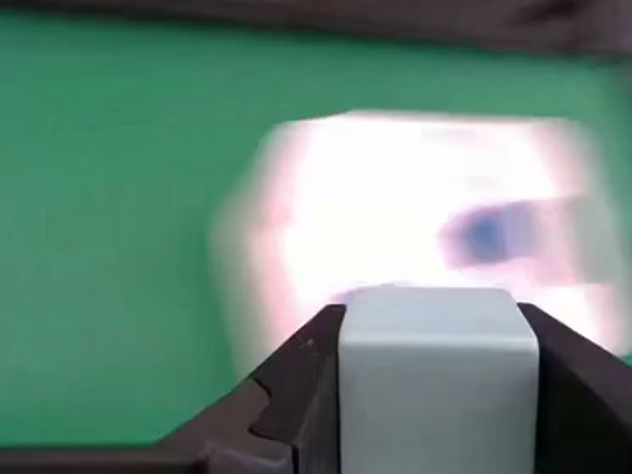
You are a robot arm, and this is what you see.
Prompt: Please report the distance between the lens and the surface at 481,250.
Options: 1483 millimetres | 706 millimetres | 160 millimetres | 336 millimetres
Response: 336 millimetres

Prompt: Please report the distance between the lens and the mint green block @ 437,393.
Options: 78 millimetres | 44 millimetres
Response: 78 millimetres

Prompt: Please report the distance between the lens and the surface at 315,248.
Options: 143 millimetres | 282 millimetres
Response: 282 millimetres

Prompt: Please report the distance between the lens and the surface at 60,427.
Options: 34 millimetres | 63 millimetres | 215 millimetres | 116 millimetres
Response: 215 millimetres

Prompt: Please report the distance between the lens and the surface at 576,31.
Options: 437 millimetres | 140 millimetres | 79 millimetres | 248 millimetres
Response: 437 millimetres

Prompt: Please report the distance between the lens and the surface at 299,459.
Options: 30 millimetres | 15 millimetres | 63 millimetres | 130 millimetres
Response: 63 millimetres

